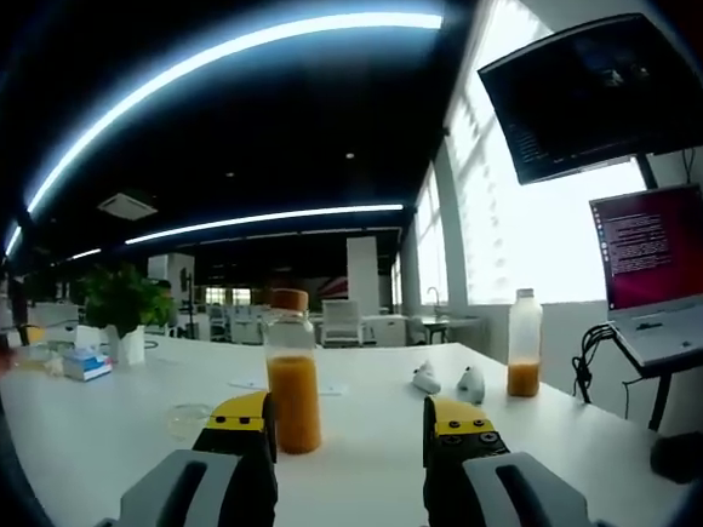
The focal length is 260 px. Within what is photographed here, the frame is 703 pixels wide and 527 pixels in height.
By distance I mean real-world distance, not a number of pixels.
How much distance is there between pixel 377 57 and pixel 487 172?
1281 millimetres

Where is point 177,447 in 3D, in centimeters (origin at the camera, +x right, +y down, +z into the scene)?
(-24.0, 24.7, 22.0)

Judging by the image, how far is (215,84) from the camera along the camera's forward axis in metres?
1.637

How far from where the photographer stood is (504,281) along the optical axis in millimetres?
1376

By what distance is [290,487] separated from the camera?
0.618 ft

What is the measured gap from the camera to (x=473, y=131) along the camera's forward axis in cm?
164.9

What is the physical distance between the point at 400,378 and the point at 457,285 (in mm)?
1838

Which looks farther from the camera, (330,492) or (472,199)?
(472,199)

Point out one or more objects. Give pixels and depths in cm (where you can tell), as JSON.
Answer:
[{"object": "Petri dish", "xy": [187, 420], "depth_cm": 30.7}, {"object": "wall monitor", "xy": [594, 90]}, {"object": "laptop", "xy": [662, 273]}, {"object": "table", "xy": [358, 485], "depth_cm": 19.8}]

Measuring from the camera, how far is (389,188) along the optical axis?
3833 millimetres

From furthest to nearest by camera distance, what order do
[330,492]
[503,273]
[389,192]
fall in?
[389,192], [503,273], [330,492]

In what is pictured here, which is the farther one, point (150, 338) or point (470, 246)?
point (470, 246)

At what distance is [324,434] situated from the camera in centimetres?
32.7

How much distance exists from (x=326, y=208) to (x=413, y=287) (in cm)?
219.2

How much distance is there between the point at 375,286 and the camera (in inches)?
209.07

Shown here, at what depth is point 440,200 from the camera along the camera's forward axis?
269.3 cm

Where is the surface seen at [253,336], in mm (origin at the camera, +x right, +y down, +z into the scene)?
(-1826, 1343, 4424)

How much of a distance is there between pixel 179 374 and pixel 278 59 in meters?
2.204
